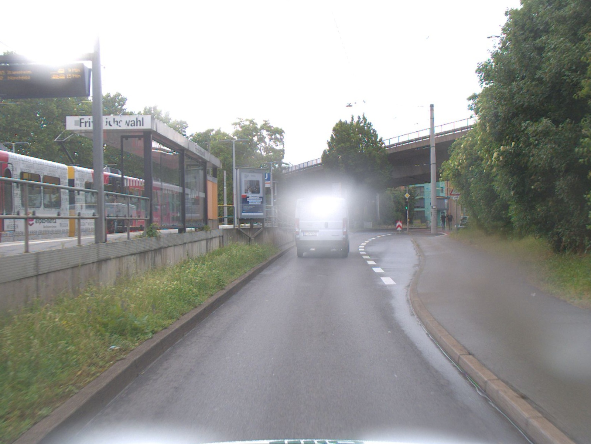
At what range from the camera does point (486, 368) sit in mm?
5705

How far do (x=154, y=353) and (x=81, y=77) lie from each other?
239 inches

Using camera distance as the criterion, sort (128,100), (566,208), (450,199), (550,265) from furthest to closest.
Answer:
(128,100)
(450,199)
(566,208)
(550,265)

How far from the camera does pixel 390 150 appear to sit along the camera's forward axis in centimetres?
7181

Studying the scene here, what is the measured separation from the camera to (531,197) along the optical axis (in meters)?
15.6

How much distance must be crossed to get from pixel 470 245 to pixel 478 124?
9532 millimetres

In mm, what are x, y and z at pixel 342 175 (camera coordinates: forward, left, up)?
(69019, -5445, 5064)

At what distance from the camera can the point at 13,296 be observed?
22.7ft

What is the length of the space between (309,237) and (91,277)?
13.4m

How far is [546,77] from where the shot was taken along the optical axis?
12.8 m

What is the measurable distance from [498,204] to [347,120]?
45.6 m

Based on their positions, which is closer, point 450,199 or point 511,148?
point 511,148

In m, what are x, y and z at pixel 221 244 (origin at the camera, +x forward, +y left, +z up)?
(23.56, 2.93, -0.84)

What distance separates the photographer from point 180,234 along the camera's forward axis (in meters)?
16.5

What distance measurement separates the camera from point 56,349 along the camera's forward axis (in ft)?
18.5

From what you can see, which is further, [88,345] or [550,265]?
[550,265]

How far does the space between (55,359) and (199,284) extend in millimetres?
5510

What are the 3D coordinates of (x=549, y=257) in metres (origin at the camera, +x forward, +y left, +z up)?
(14.20, -5.99, -0.80)

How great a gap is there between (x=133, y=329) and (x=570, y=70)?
9.45 metres

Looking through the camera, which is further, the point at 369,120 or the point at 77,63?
the point at 369,120

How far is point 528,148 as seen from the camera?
1513 centimetres

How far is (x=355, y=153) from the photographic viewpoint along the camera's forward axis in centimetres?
6353

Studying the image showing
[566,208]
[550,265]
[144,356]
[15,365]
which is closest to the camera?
[15,365]
